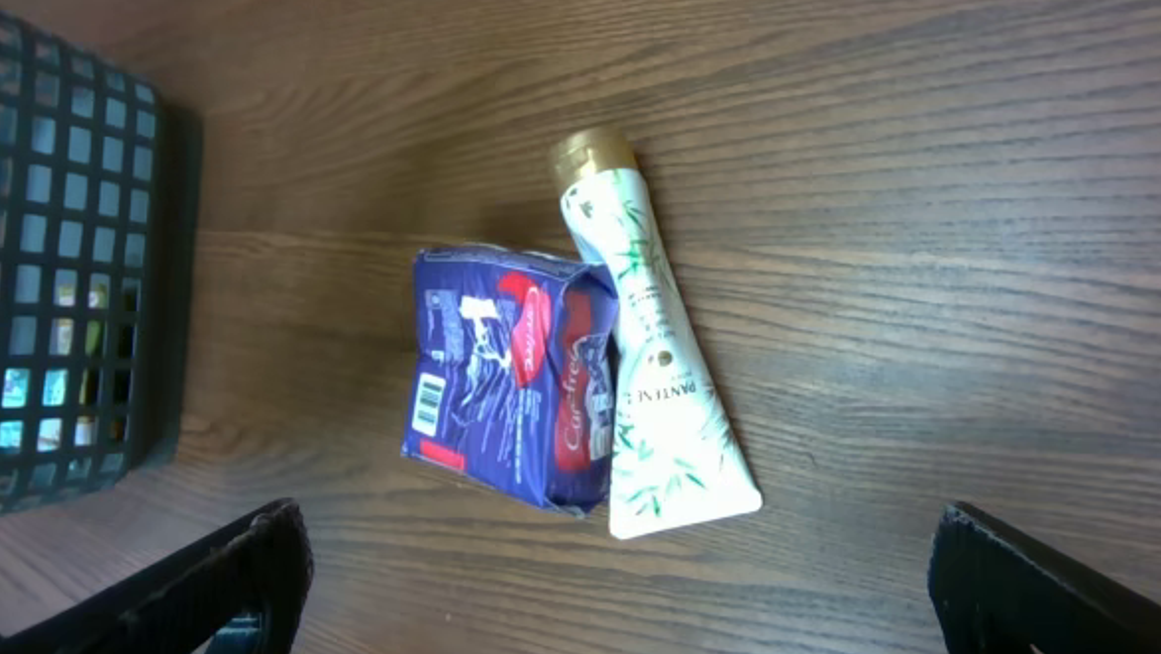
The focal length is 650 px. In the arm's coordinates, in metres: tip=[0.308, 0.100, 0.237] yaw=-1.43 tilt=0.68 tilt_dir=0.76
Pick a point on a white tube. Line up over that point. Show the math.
White tube: at (682, 484)
Spot straight below the gripper: (831, 419)
Error right in the image ≈ -0.067 m
Error up in the image ≈ -0.032 m
Image right, in the arm's axes = (cos(yaw), sin(yaw)) = (cos(-1.43), sin(-1.43)) = (0.140, -0.990)
Image up, in the arm's axes = (-sin(yaw), cos(yaw)) = (0.990, 0.140)
Move = error right * image right + error up * image up = -0.067 * (0.140, -0.990) + (-0.032) * (0.990, 0.140) = (-0.041, 0.062) m
New position = tip + move = (0.308, 0.100) + (-0.041, 0.062) = (0.267, 0.162) m
Length of the move = sqrt((-0.041)^2 + 0.062^2) = 0.074 m
Lined up before the move (within 0.02 m)? 0.074 >= 0.02, so no
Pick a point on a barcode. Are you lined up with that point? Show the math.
Barcode: at (426, 409)
Spot straight below the gripper: (831, 419)
Error right in the image ≈ -0.210 m
Error up in the image ≈ 0.001 m
Image right, in the arm's axes = (cos(yaw), sin(yaw)) = (cos(-1.43), sin(-1.43)) = (0.140, -0.990)
Image up, in the arm's axes = (-sin(yaw), cos(yaw)) = (0.990, 0.140)
Move = error right * image right + error up * image up = -0.210 * (0.140, -0.990) + 0.001 * (0.990, 0.140) = (-0.028, 0.208) m
New position = tip + move = (0.308, 0.100) + (-0.028, 0.208) = (0.280, 0.308) m
Length of the move = sqrt((-0.028)^2 + 0.208^2) = 0.210 m
Lined up (within 0.02 m)? 0.210 >= 0.02, so no
